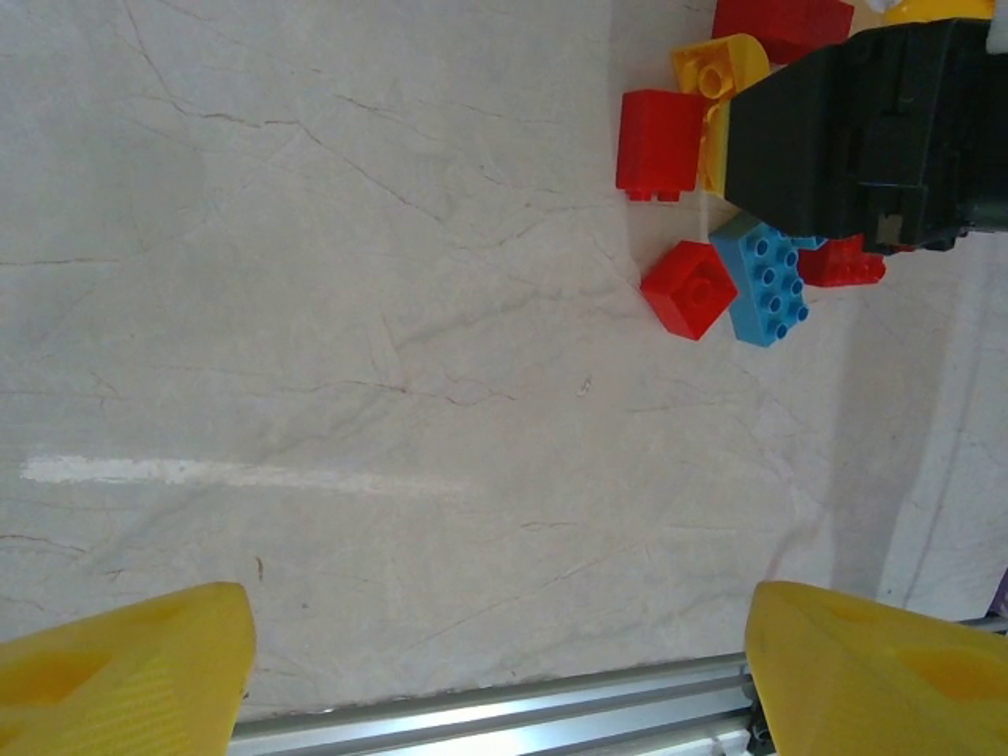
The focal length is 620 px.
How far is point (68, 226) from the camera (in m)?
0.180
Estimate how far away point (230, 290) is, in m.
0.206
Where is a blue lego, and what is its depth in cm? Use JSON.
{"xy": [758, 252], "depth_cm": 29.0}
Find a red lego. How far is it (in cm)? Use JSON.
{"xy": [663, 122], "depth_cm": 24.9}
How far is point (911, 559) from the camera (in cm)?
50.6
